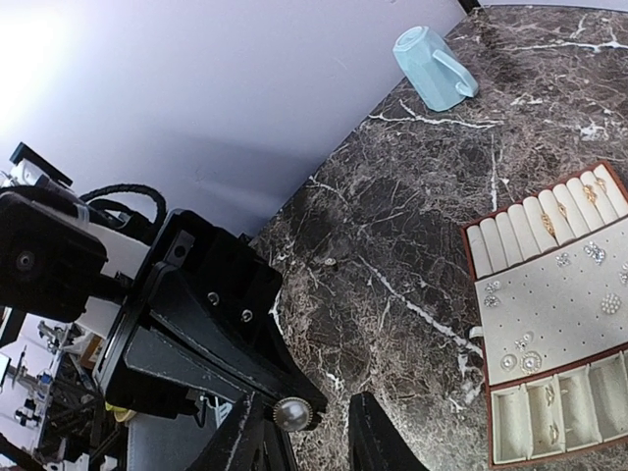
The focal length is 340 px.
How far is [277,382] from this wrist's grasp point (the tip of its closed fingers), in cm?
1.2

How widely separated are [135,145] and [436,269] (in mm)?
530

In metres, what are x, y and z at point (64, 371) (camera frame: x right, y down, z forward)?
(-2.612, 1.465, 2.806)

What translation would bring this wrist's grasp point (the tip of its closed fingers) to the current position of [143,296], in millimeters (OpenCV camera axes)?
(-69, -26, 37)

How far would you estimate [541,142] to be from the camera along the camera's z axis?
288 mm

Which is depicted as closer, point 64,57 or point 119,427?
point 64,57

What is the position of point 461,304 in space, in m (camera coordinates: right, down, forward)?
(0.141, 0.062, 0.277)

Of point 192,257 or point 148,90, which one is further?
point 148,90

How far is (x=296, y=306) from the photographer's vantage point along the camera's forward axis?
1.476 ft

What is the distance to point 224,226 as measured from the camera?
2.202 ft

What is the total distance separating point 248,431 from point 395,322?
0.269m

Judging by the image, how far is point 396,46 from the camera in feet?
1.313

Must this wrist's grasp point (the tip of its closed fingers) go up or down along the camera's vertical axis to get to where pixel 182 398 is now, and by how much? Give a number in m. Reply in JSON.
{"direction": "down", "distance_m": 0.032}

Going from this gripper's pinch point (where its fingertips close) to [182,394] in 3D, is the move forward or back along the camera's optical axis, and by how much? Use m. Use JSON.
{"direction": "forward", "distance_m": 0.057}

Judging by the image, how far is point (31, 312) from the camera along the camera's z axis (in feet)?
0.294

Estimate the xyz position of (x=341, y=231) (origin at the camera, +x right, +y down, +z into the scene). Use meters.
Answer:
(0.052, -0.007, 0.468)

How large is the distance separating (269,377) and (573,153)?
0.339m

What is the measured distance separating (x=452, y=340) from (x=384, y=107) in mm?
443

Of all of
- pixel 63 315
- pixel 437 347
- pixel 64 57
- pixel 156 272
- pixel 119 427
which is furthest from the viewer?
pixel 119 427

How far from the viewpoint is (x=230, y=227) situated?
676 millimetres

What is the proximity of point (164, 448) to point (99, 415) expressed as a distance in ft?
10.262

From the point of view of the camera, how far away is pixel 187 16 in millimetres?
466

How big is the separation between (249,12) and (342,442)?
25.14 inches

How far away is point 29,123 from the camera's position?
1.474 feet

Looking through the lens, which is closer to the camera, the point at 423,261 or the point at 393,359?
the point at 393,359

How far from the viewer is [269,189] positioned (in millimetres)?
659

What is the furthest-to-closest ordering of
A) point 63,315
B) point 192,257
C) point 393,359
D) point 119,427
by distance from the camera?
point 119,427
point 393,359
point 192,257
point 63,315
